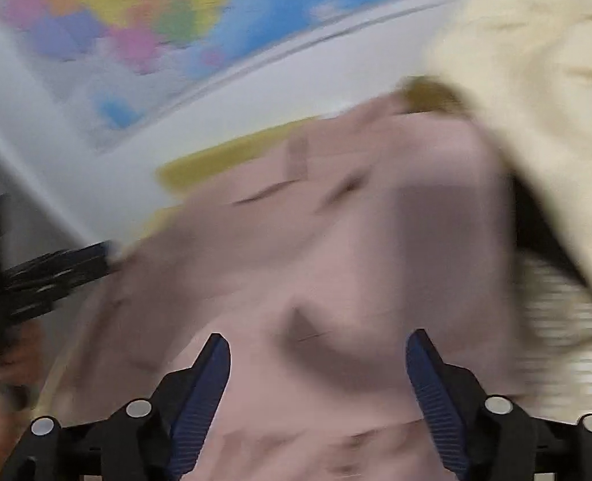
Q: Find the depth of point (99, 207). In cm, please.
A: 109.5 centimetres or so.
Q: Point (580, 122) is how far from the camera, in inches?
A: The camera is 5.6 inches from point (580, 122).
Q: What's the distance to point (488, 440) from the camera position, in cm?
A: 6.0 centimetres.
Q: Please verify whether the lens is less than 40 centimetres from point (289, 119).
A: No.
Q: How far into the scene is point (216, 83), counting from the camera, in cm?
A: Somewhere near 48.4 centimetres.
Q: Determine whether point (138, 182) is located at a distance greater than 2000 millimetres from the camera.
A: No.
